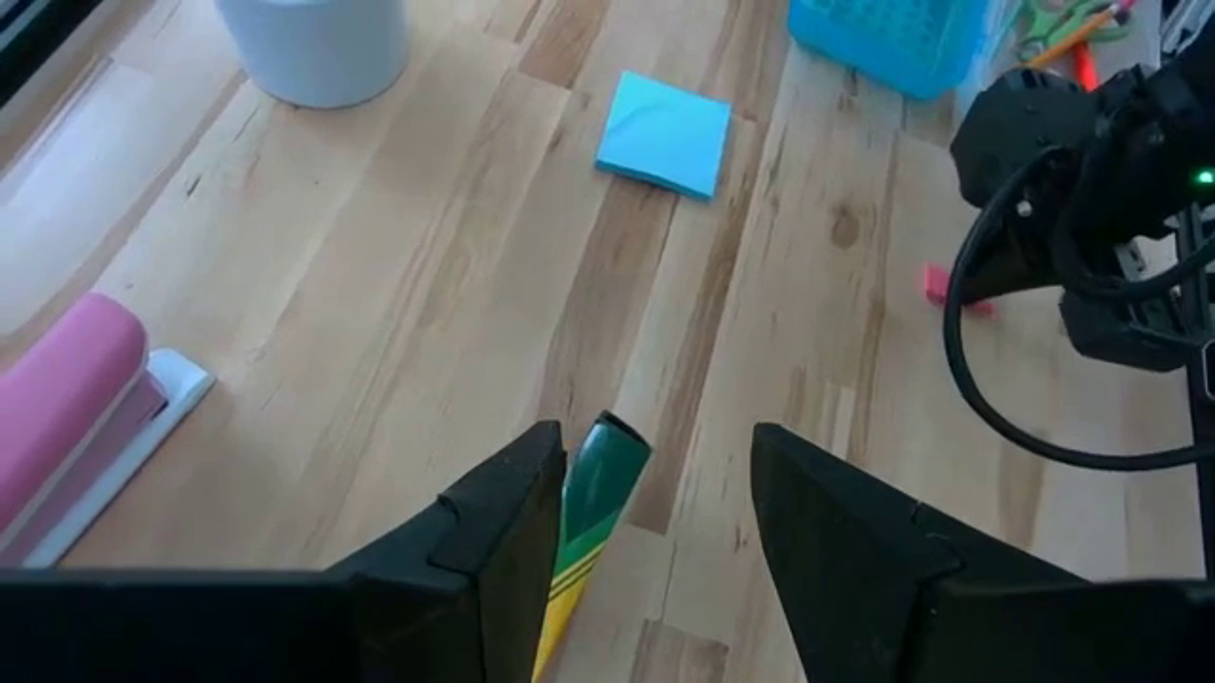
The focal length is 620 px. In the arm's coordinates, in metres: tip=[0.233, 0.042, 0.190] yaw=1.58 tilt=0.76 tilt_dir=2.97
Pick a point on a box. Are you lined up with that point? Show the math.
Box: pixel (593, 498)
Where the gripper would land if lowered vertically: (578, 535)
Offset right in the image ≈ 0.005 m
Offset up in the image ≈ 0.014 m
Image right, in the arm's axes = (cos(yaw), sin(yaw)) = (cos(1.58), sin(1.58)) = (-0.009, 1.000)
Image up, in the arm's axes = (-sin(yaw), cos(yaw)) = (-1.000, -0.009)
Move = offset right * image right + offset up * image up = 0.005 * (-0.009, 1.000) + 0.014 * (-1.000, -0.009) = (-0.014, 0.005) m
Target = tip + move = (0.233, 0.042) + (-0.014, 0.005) = (0.219, 0.047) m
Distance to move = sqrt((-0.014)^2 + 0.005^2) = 0.015 m
Lined up (within 0.02 m)? 0.015 < 0.02, so yes
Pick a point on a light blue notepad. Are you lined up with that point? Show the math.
Light blue notepad: pixel (663, 131)
Where the gripper would land if lowered vertically: (578, 535)
Offset right in the image ≈ 0.055 m
Offset up in the image ≈ 0.258 m
Image right, in the arm's axes = (cos(yaw), sin(yaw)) = (cos(1.58), sin(1.58)) = (-0.009, 1.000)
Image up, in the arm's axes = (-sin(yaw), cos(yaw)) = (-1.000, -0.009)
Move = offset right * image right + offset up * image up = 0.055 * (-0.009, 1.000) + 0.258 * (-1.000, -0.009) = (-0.258, 0.053) m
Target = tip + move = (0.233, 0.042) + (-0.258, 0.053) = (-0.025, 0.095) m
Distance to move = sqrt((-0.258)^2 + 0.053^2) = 0.263 m
Lined up (within 0.02 m)? 0.263 >= 0.02, so no
